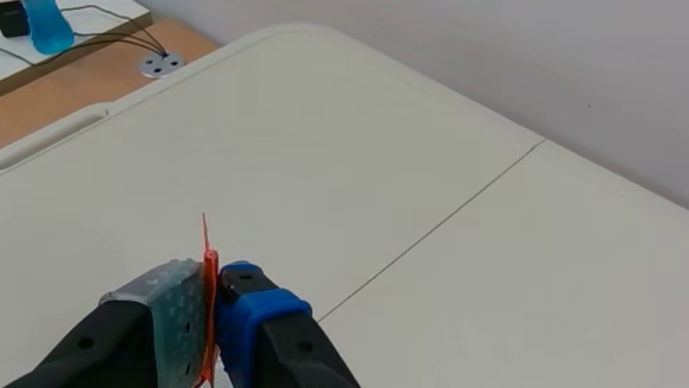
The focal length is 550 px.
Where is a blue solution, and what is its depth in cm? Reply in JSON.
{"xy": [50, 30], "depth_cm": 88.6}
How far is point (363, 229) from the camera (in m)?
0.359
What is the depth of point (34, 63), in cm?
88.1
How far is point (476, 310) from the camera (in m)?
0.317
